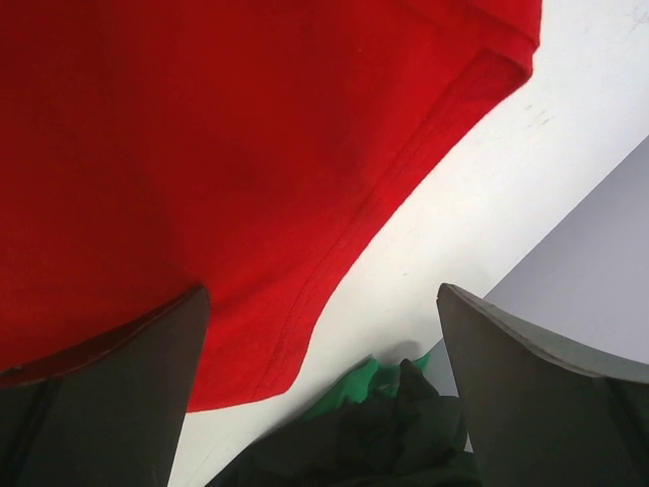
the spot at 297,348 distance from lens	21.7 centimeters.
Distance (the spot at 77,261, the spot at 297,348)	12.9 centimeters.
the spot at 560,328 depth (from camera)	40.6 centimeters.
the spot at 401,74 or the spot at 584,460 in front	The spot at 584,460.
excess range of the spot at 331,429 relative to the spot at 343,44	16.7 centimeters.
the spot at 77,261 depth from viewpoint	11.2 centimeters.
